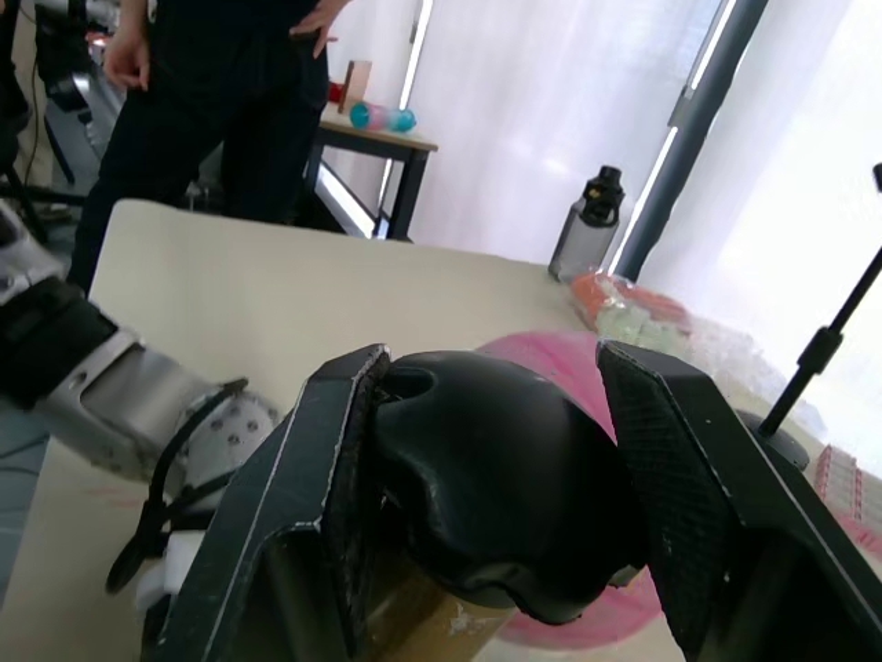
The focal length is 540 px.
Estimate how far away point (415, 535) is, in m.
0.067
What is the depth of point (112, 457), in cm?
26.9
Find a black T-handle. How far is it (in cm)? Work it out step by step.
Position in the image: (483, 476)
Edges: (451, 352), (564, 623)
Span in pixels = √((564 - 451)² + (623 - 352)²) = 294 px
Actual span ≈ 4.1 cm
Distance from the camera = focal length · actual span / span in pixels = 540 · 4.1 / 294 = 7.5 cm
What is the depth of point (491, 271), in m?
0.898
